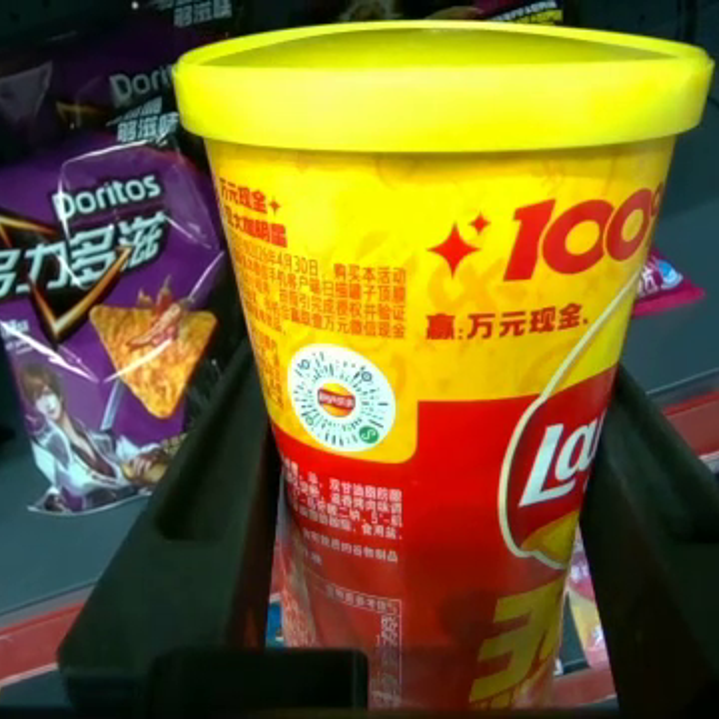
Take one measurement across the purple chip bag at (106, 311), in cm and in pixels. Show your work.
Real size ≈ 13.3 cm
Edge pixels: (5, 339), (217, 281)
Apparent size = √((217 − 5)² + (339 − 281)²) = 220 px
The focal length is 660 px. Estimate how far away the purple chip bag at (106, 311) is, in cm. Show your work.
Distance from the camera = focal length × real size ÷ apparent size = 660 × 13.3 ÷ 220 = 39.9 cm
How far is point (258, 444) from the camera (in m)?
0.090
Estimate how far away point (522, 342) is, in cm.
7.1
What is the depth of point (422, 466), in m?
0.079
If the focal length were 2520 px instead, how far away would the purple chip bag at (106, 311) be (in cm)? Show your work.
Distance from the camera = focal length × real size ÷ apparent size = 2520 × 13.3 ÷ 220 = 152.3 cm
